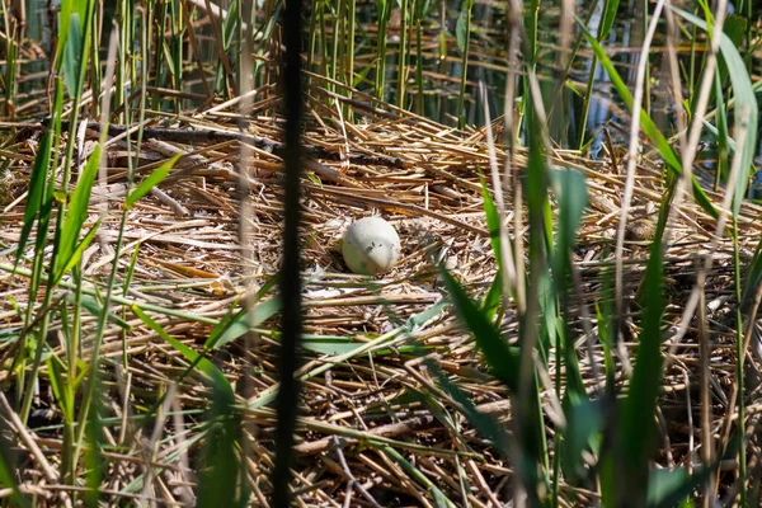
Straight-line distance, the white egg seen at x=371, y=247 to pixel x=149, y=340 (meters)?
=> 0.418m.
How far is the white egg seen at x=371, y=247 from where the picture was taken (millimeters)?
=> 2062mm.
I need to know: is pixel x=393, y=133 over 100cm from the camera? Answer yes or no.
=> Yes.
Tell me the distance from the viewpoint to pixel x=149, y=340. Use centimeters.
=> 176.7cm.
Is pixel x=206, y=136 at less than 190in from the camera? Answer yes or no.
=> Yes.
